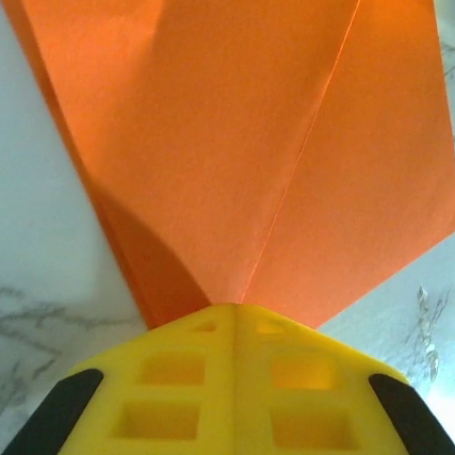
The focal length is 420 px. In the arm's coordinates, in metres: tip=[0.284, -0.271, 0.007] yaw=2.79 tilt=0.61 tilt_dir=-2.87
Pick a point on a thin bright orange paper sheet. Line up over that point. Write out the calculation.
Thin bright orange paper sheet: at (245, 95)
Going straight down, the gripper lands at: (235, 329)
Error right in the picture ≈ 0.002 m
Error up in the picture ≈ 0.052 m
Picture right, in the arm's axes = (cos(yaw), sin(yaw)) = (cos(2.79), sin(2.79)) = (-0.939, 0.344)
Picture up, in the arm's axes = (-sin(yaw), cos(yaw)) = (-0.344, -0.939)
Move = error right * picture right + error up * picture up = 0.002 * (-0.939, 0.344) + 0.052 * (-0.344, -0.939) = (-0.020, -0.048) m
Target = tip + move = (0.284, -0.271) + (-0.020, -0.048) = (0.264, -0.319) m
Distance to move = sqrt((-0.020)^2 + (-0.048)^2) = 0.052 m
Lined up before moving (within 0.02 m)? 0.052 >= 0.02, so no
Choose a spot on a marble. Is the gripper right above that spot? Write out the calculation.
Marble: at (9, 286)
Going straight down, the gripper lands at: (235, 329)
Error right in the picture ≈ -0.045 m
Error up in the picture ≈ 0.018 m
Picture right, in the arm's axes = (cos(yaw), sin(yaw)) = (cos(2.79), sin(2.79)) = (-0.939, 0.344)
Picture up, in the arm's axes = (-sin(yaw), cos(yaw)) = (-0.344, -0.939)
Move = error right * picture right + error up * picture up = -0.045 * (-0.939, 0.344) + 0.018 * (-0.344, -0.939) = (0.036, -0.032) m
Target = tip + move = (0.284, -0.271) + (0.036, -0.032) = (0.320, -0.303) m
Distance to move = sqrt(0.036^2 + (-0.032)^2) = 0.048 m
Lined up (within 0.02 m)? 0.048 >= 0.02, so no
